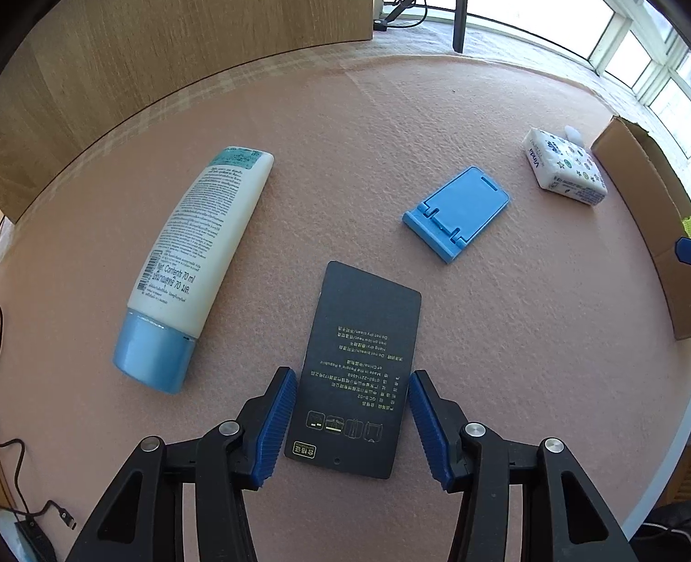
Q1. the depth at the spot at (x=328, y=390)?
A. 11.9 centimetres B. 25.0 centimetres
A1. A.

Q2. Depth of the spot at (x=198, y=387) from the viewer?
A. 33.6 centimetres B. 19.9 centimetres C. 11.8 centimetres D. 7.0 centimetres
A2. C.

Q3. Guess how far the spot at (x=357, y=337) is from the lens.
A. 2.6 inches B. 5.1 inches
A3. B.

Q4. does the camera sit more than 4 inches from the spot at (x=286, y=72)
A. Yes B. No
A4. A.

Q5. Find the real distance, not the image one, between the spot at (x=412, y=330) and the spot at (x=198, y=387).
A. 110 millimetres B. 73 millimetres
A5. A.

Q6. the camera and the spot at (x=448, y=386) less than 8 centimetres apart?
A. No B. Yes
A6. A.

